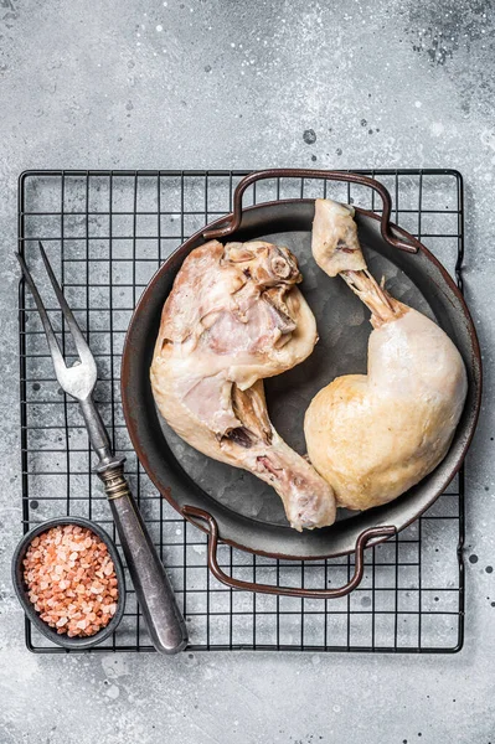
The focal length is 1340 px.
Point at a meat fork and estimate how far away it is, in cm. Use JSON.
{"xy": [113, 480], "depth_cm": 91.7}
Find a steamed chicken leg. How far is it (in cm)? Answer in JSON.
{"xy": [393, 386], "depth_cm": 86.6}
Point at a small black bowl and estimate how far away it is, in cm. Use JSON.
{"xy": [30, 606], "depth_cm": 93.3}
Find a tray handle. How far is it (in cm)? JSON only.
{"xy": [313, 175], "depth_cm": 87.5}
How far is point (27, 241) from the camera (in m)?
0.96
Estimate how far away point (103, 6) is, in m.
0.96
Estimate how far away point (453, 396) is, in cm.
87.1
